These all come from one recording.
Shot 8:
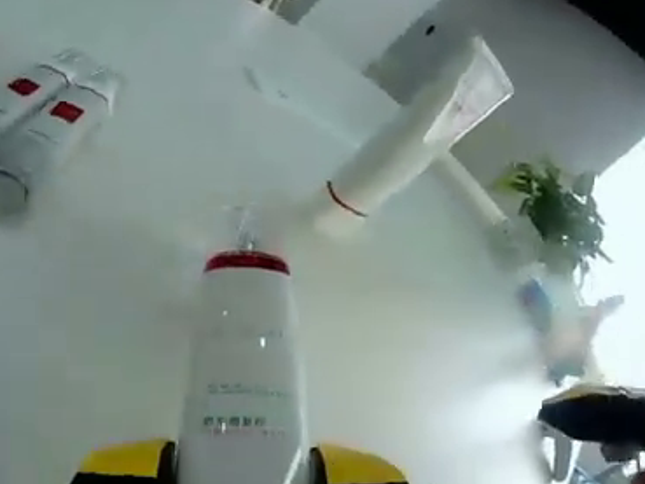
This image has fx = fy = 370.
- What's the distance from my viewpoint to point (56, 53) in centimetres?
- 20.2 centimetres.
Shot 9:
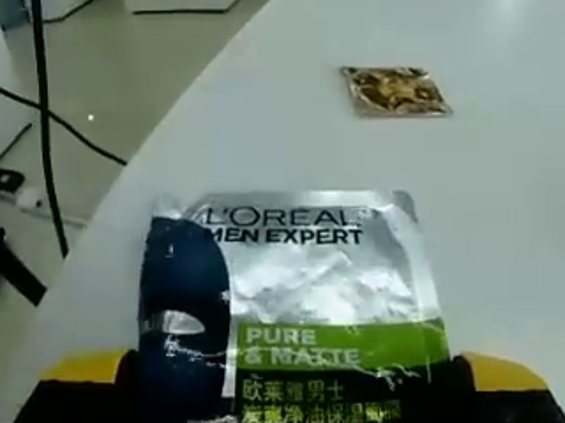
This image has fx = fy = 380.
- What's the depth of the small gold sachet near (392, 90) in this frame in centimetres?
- 23.8 centimetres.
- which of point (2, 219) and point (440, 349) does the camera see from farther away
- Point (2, 219).
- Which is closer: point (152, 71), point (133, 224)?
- Point (133, 224).
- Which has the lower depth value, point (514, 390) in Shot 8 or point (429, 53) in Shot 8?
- Point (514, 390) in Shot 8.
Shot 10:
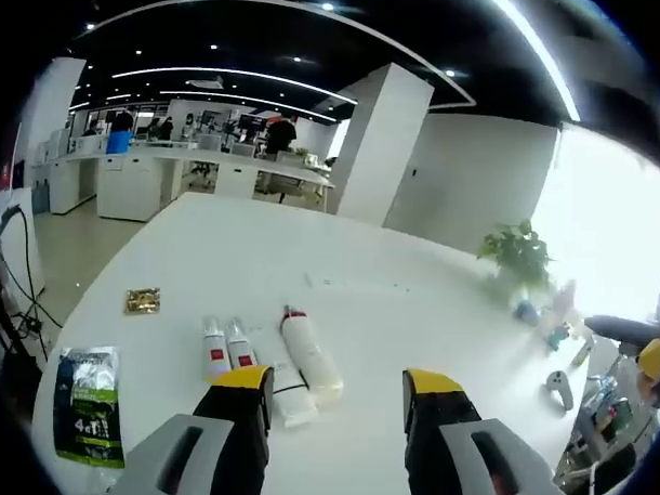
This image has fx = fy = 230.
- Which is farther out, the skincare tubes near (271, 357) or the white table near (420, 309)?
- The white table.
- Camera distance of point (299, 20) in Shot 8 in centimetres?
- 225.8 centimetres.
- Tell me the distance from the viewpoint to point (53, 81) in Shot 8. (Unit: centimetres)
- 14.8 centimetres.
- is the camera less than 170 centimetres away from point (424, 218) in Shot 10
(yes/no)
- No.
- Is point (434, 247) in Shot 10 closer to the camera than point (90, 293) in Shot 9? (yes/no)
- No.
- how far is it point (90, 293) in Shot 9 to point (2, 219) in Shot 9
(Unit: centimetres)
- 137.8 centimetres.
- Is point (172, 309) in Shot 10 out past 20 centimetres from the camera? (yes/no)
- Yes.
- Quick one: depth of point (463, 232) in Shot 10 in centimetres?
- 242.0 centimetres.
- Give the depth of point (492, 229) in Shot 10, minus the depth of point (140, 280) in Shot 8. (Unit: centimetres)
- 191.3 centimetres.
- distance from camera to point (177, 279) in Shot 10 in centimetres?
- 34.4 centimetres.
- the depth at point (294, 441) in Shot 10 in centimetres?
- 17.1 centimetres.
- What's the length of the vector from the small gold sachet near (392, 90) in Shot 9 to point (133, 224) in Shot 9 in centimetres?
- 18.5 centimetres.
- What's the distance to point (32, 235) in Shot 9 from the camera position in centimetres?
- 107.4 centimetres.
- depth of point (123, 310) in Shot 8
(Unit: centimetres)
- 13.9 centimetres.
